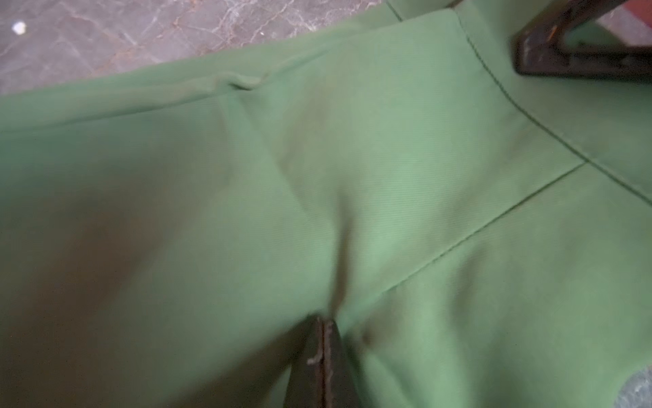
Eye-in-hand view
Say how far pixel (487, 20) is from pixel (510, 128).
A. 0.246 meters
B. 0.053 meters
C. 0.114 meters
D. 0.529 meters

B

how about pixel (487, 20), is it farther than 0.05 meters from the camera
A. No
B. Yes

B

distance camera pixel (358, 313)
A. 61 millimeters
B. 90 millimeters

B

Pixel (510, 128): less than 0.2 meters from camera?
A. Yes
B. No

A

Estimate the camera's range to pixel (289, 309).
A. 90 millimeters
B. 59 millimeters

A

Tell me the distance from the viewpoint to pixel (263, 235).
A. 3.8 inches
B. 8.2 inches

A

